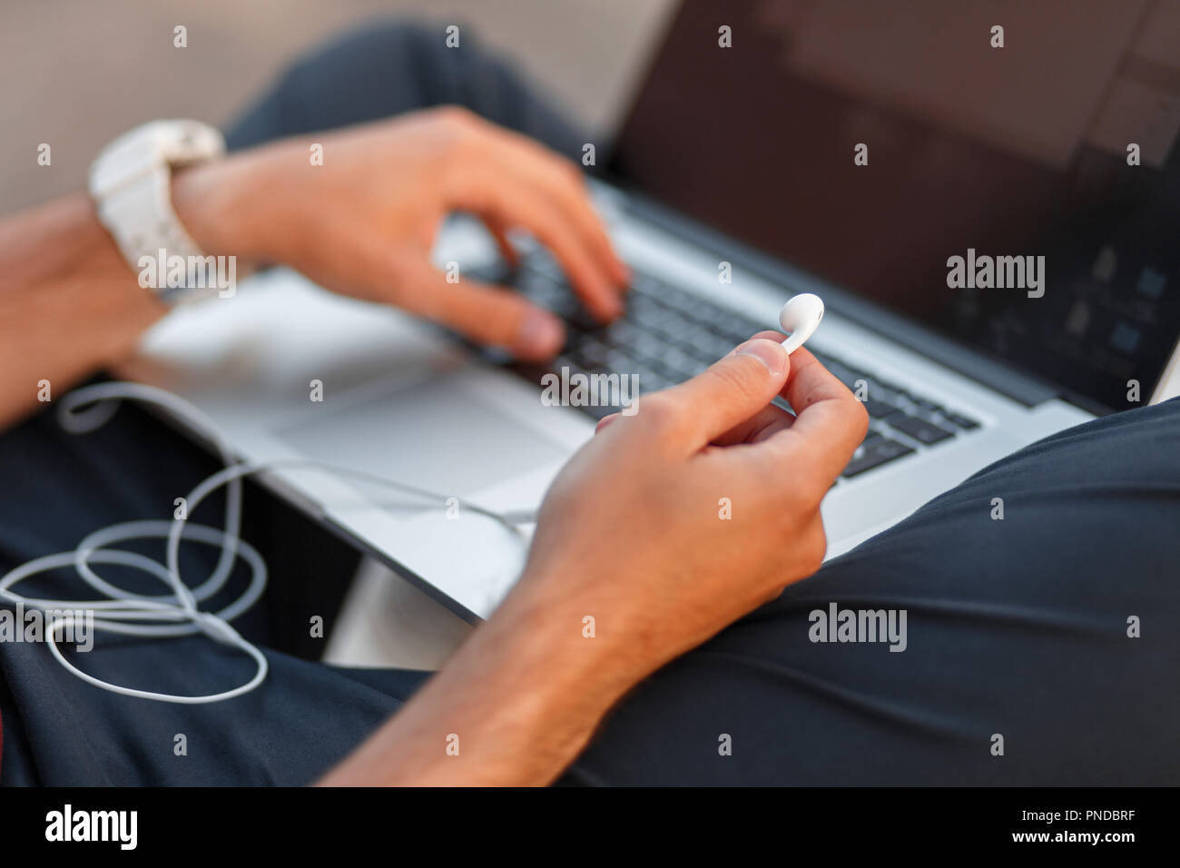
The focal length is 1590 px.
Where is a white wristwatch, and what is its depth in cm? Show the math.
Location: (152, 196)
Edge pixels: (146, 283), (153, 121)
Size in pixels = √((153 − 146)² + (283 − 121)²) = 162 px
Real size ≈ 7.1 cm
Distance from the camera = focal length × real size ÷ size in pixels = 1590 × 7.1 ÷ 162 = 69.7 cm
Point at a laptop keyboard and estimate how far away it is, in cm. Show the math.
Location: (703, 338)
Edge pixels: (480, 278), (976, 427)
Size in pixels = √((976 − 480)² + (427 − 278)²) = 518 px
Real size ≈ 21.7 cm
Distance from the camera = focal length × real size ÷ size in pixels = 1590 × 21.7 ÷ 518 = 66.6 cm
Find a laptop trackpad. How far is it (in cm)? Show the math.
Location: (424, 437)
Edge pixels: (275, 432), (563, 451)
Size in pixels = √((563 − 275)² + (451 − 432)²) = 289 px
Real size ≈ 11.5 cm
Distance from the camera = focal length × real size ÷ size in pixels = 1590 × 11.5 ÷ 289 = 63.3 cm
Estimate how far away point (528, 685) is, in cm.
47.7
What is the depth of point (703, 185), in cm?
74.4
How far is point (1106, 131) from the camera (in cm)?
59.6
